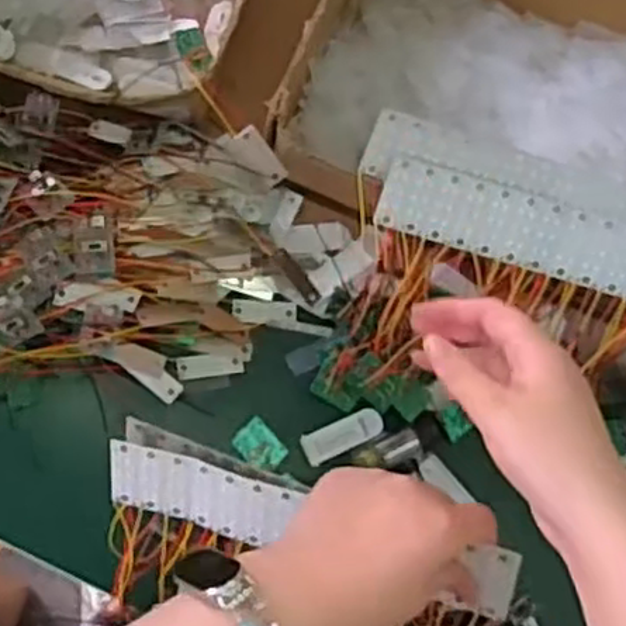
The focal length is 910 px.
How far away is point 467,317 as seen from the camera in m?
0.47

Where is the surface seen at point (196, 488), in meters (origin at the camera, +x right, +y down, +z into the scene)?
(-0.067, 0.098, 0.520)

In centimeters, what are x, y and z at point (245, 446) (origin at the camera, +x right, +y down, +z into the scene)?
(-4.9, 9.1, 63.8)

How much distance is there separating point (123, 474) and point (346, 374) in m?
0.18

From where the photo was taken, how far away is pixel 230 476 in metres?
0.51

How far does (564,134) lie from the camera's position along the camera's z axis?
67.2 centimetres

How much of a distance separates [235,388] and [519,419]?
0.865 ft

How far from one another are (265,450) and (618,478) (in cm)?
27.1

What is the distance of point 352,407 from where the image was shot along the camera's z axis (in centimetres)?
65.2

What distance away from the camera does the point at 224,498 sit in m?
0.51

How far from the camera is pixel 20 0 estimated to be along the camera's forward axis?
64.9cm

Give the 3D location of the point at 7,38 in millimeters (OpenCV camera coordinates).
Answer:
(-228, -205, 643)

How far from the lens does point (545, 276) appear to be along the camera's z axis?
60.8cm

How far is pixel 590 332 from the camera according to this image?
2.073ft

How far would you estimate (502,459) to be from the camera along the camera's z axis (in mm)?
432

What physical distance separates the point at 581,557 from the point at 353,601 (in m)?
0.10
